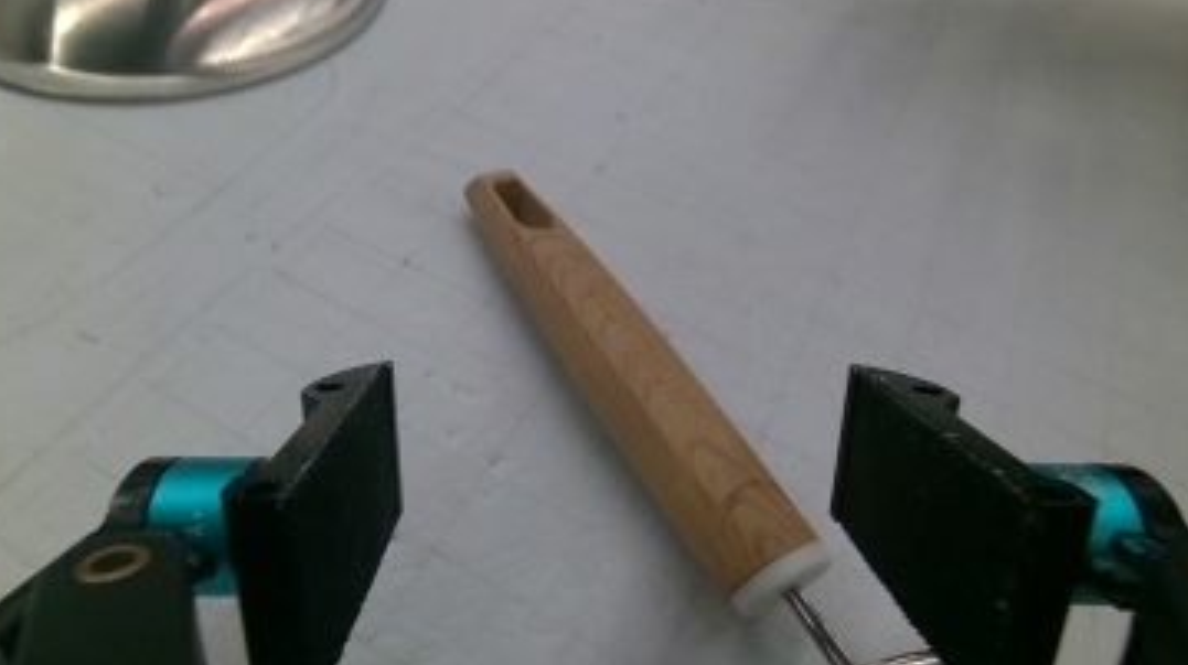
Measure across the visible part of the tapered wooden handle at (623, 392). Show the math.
True size ≈ 2.1 cm
Endpoints: (593, 415), (676, 355)
Apparent size = √((676 - 593)² + (415 - 355)²) = 102 px
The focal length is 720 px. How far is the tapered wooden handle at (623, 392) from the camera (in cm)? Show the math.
Depth = focal length × true size / apparent size = 720 × 2.1 / 102 = 14.8 cm
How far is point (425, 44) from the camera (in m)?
0.241
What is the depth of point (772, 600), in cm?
12.6
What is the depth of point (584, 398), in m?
0.163
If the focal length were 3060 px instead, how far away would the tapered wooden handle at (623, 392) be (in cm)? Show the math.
Depth = focal length × true size / apparent size = 3060 × 2.1 / 102 = 63.0 cm
